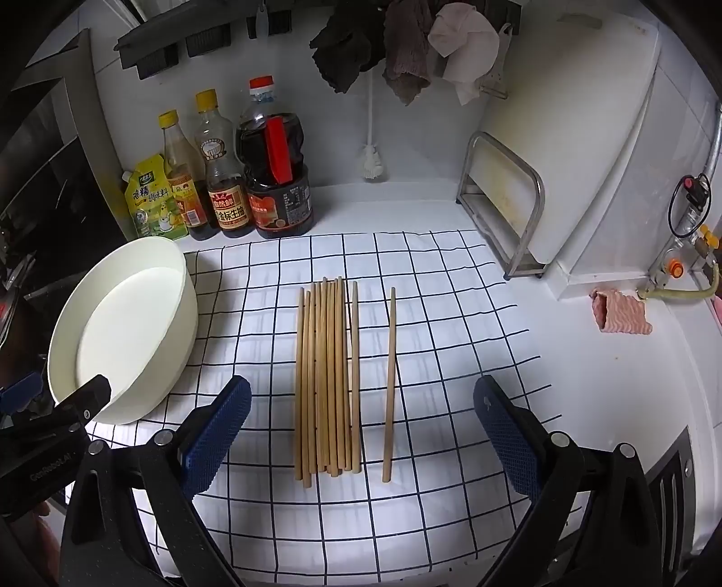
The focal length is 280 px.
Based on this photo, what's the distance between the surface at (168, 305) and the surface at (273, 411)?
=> Approximately 217 millimeters
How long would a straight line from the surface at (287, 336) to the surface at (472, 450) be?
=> Approximately 246 millimeters
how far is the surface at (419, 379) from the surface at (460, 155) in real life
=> Approximately 415 millimeters
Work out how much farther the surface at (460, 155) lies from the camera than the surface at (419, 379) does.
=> Approximately 148 millimeters
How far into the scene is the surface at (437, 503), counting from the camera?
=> Approximately 212 millimeters
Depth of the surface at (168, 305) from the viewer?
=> Approximately 321 millimeters
